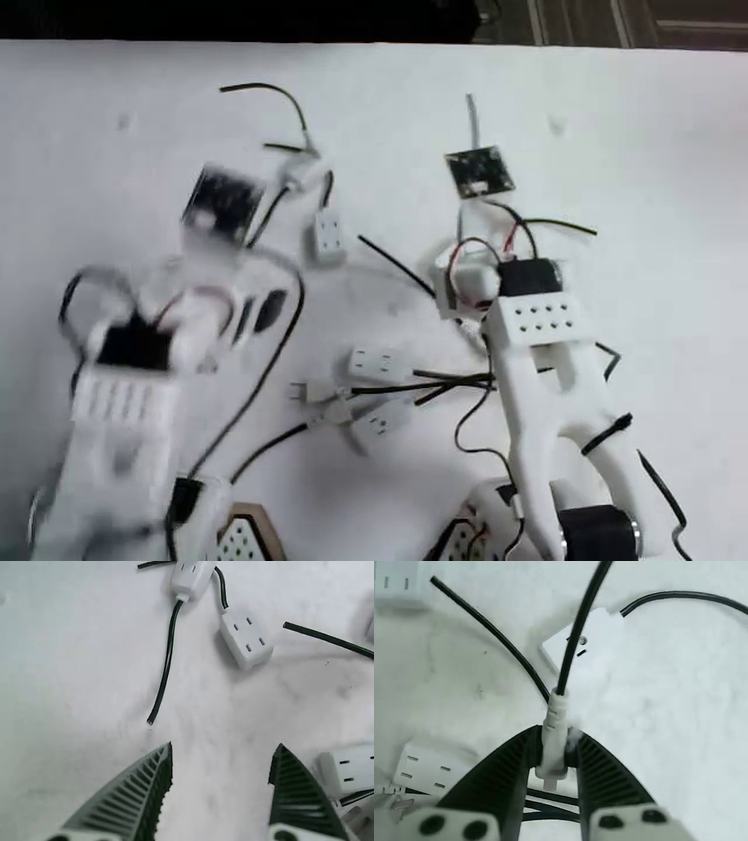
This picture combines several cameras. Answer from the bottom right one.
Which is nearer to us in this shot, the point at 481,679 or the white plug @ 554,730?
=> white plug @ 554,730
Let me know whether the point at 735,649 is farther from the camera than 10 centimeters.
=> Yes
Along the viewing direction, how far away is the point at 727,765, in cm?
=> 19.5
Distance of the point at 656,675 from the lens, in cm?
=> 18.8
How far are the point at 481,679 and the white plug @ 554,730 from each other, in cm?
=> 8.9
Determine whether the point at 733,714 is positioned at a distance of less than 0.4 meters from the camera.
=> Yes
